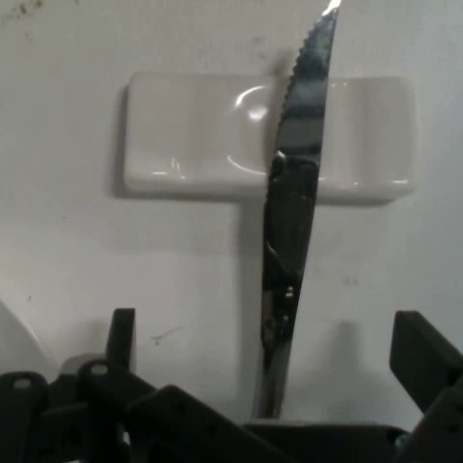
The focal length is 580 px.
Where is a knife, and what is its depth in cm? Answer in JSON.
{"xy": [294, 169], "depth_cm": 20.2}
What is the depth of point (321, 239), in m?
0.22
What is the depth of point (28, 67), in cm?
22.4
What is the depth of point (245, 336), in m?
0.22
